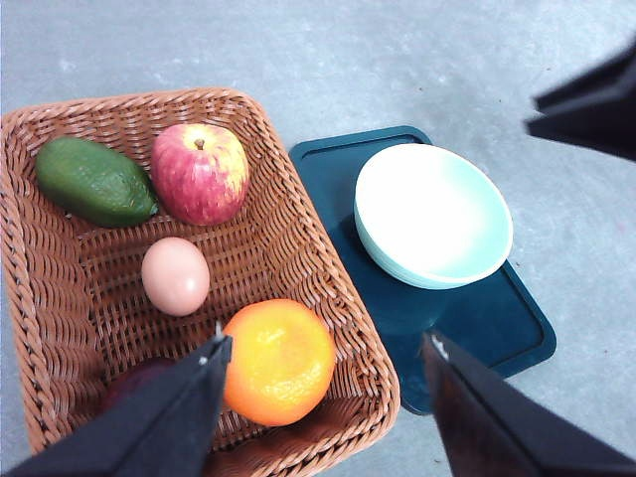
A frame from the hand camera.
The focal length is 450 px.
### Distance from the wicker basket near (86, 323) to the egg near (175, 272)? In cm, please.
around 6.9 centimeters

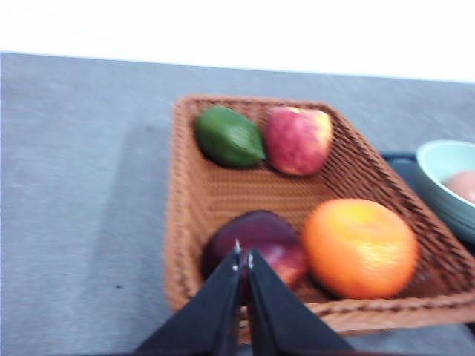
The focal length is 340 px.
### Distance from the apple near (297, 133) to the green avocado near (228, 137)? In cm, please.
around 7.0 centimeters

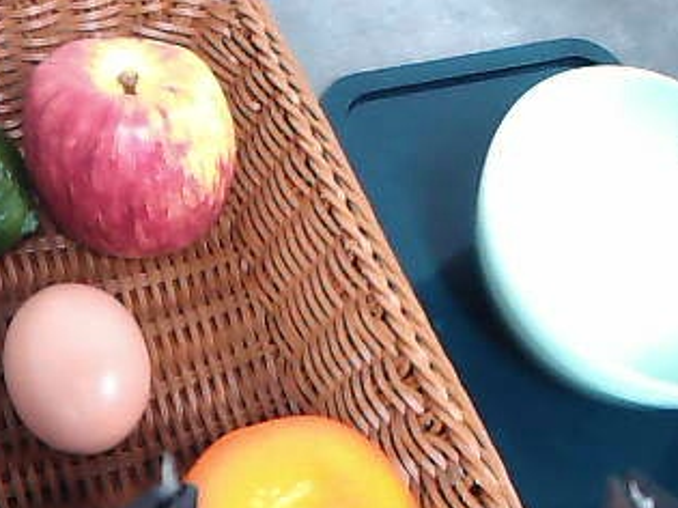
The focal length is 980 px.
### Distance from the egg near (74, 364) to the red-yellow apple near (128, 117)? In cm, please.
around 8.1 centimeters

